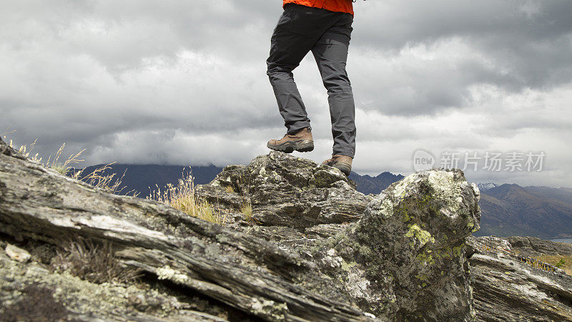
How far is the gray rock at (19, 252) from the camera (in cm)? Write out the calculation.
Edge pixels: (4, 248), (30, 259)
Physical size ≈ 22.5 cm
Apparent size = √((30 − 4)² + (259 − 248)²) = 28 px
Focal length ≈ 340 px
Distance from the camera = focal length × physical size ÷ apparent size = 340 × 22.5 ÷ 28 = 273.2 cm
